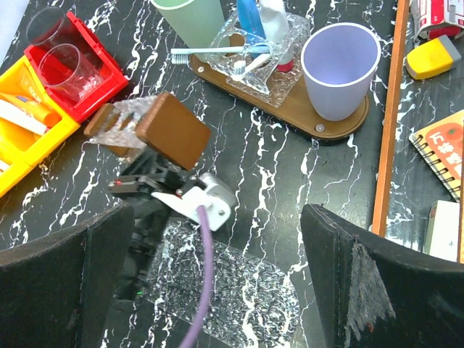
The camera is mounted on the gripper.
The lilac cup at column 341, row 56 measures 3 inches across.
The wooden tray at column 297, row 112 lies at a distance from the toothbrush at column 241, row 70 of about 6 inches.
